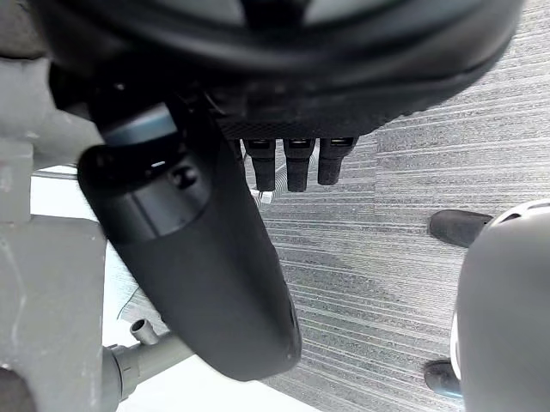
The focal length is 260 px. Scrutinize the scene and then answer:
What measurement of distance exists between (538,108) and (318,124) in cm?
61.4

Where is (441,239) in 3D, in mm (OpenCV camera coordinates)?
(328, 60, 528)

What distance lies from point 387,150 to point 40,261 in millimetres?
608

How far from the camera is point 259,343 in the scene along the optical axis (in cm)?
6.8

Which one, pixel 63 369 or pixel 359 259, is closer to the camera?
pixel 63 369

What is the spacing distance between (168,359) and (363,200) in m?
0.492

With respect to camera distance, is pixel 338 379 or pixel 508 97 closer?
pixel 508 97

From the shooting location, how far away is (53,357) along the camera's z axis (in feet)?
0.406

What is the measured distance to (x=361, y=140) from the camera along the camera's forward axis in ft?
2.025

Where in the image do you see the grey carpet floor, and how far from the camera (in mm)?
(387, 282), 591 mm

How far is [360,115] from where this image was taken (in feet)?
0.226

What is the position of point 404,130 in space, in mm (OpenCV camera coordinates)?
(273, -175, 570)

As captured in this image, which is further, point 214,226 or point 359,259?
point 359,259

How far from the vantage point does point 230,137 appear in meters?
0.084

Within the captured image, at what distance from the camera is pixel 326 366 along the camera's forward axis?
66.5 cm

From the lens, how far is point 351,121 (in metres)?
0.074

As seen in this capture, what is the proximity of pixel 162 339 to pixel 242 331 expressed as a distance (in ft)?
1.213

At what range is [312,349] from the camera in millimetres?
685
